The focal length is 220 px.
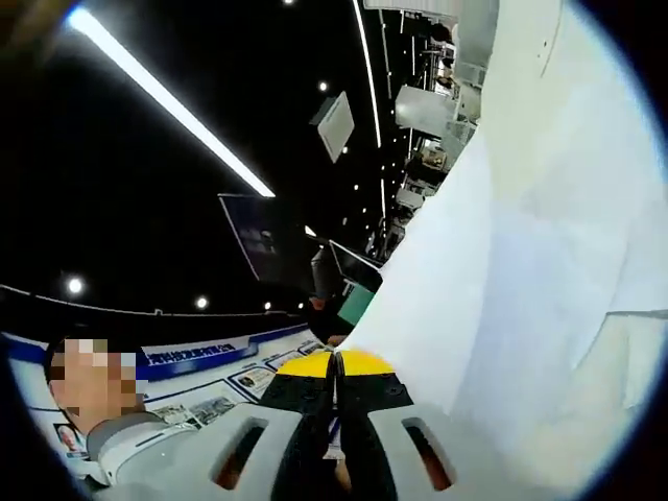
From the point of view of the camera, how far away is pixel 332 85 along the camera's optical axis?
9.402ft

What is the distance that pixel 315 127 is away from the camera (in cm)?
289.7

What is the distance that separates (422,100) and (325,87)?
11.823 ft

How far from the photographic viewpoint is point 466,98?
7.320 feet

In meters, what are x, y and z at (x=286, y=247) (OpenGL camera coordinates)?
(-0.218, 0.028, -0.988)

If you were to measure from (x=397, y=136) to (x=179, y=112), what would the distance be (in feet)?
18.16

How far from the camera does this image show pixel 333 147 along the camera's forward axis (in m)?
3.28

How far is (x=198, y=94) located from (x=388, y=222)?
4.93 m

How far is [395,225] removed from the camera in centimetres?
536.4

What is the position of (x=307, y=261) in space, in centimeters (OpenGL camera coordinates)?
(-12.7, -3.5, -103.0)

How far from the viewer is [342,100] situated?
284.4 cm

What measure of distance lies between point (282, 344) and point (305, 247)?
2.99 metres

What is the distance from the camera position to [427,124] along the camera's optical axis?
15.721 feet

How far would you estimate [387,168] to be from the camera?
534.9 centimetres

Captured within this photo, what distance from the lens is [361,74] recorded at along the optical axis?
10.628 feet

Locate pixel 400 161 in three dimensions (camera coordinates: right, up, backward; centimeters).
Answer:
(172.6, 243.7, -525.7)

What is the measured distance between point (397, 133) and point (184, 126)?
550.0cm
